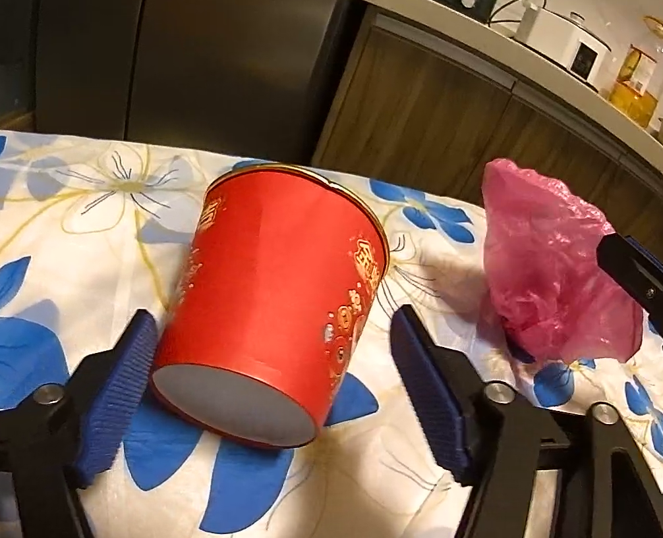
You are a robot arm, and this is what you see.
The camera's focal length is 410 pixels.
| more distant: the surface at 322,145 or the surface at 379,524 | The surface at 322,145 |
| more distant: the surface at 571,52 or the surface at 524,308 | The surface at 571,52 |
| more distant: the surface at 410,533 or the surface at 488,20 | The surface at 488,20 |
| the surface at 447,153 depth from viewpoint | 76.2 cm |
